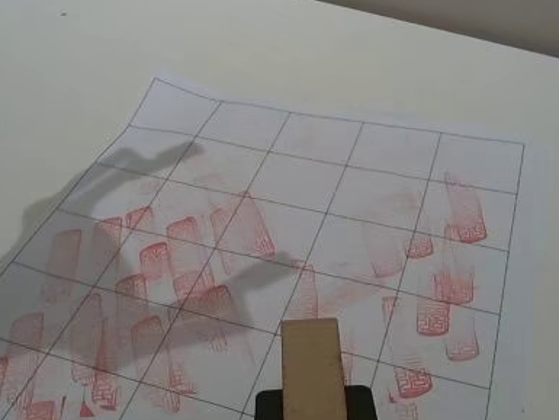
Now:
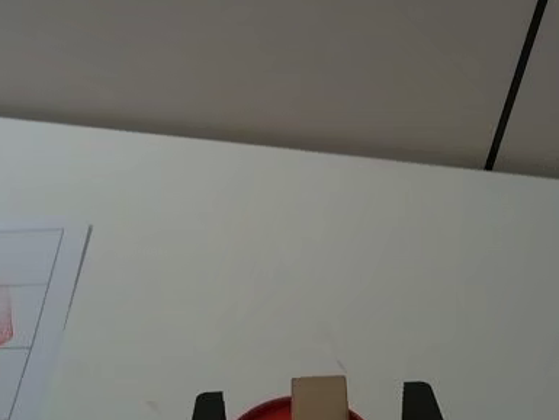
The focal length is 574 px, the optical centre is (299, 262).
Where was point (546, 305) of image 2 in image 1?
out of view
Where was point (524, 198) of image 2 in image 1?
out of view
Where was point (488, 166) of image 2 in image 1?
out of view
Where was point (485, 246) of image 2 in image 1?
out of view
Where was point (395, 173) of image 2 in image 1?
out of view
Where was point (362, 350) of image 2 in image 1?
out of view
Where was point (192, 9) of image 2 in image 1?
out of view
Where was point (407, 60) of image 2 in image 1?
out of view
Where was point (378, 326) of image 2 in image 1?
out of view
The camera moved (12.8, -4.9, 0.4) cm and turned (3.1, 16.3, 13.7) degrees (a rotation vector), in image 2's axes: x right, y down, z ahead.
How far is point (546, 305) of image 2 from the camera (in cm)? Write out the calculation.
Same point in image 1: out of view, so can't triangulate
Depth ≈ 28.1 cm
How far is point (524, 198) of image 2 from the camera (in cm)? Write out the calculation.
Same point in image 1: out of view, so can't triangulate
Depth ≈ 31.6 cm
